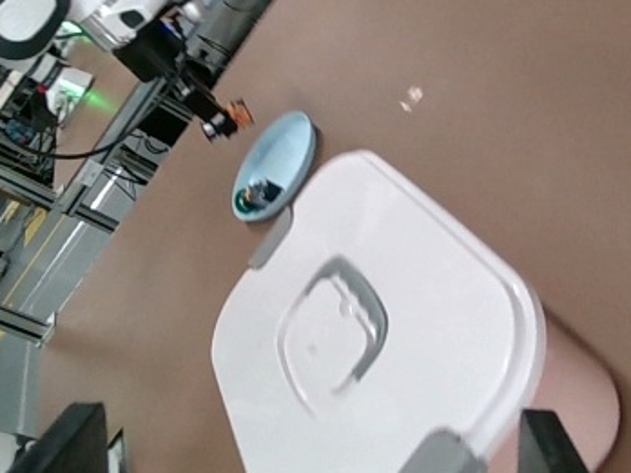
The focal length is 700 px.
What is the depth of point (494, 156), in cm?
71.7
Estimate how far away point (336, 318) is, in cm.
51.0
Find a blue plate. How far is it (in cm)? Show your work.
Position in the image: (281, 154)
Edge pixels: (241, 218), (308, 119)
Size in the image = √((308 − 241)² + (218 − 119)²) = 120 px
Physical size ≈ 17.8 cm
Distance from the camera = focal length × physical size / size in the image = 700 × 17.8 / 120 = 103.8 cm
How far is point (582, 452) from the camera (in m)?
0.440
